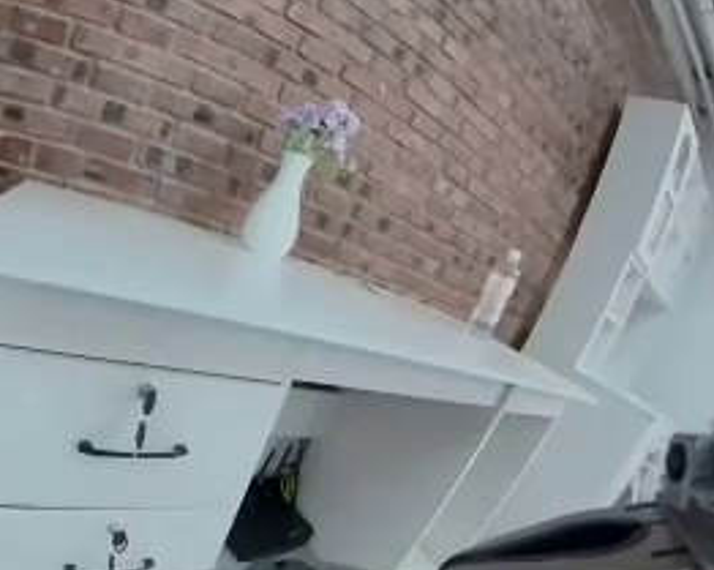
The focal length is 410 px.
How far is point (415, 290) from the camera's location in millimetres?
1313

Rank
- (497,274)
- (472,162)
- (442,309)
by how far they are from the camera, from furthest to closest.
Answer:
(442,309), (472,162), (497,274)

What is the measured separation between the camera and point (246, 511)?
990 mm

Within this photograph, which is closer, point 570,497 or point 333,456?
point 333,456

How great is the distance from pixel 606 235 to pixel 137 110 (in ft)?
5.412

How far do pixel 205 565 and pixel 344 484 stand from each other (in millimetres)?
579

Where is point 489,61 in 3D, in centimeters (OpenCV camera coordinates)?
(40.1, -66.5, 119.2)

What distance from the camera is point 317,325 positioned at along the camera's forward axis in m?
0.390

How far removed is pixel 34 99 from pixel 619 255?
1.846 meters

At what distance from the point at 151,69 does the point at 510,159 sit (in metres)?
1.115

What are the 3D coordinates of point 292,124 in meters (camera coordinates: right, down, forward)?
(-0.112, -0.303, 0.759)

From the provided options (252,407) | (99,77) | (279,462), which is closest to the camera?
(252,407)

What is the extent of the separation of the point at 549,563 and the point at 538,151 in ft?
5.101

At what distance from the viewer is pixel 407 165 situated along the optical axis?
1137 mm

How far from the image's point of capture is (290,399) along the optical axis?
993 mm

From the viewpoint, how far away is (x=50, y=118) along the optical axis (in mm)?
618

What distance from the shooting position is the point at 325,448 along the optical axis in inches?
42.57

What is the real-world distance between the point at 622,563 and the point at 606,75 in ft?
6.536

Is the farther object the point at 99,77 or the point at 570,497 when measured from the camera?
the point at 570,497

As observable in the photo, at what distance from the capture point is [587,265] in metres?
1.609

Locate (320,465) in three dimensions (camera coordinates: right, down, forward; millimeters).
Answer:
(-93, 504, 1080)

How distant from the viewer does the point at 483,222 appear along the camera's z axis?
1399mm

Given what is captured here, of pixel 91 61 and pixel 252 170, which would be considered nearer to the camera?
pixel 91 61
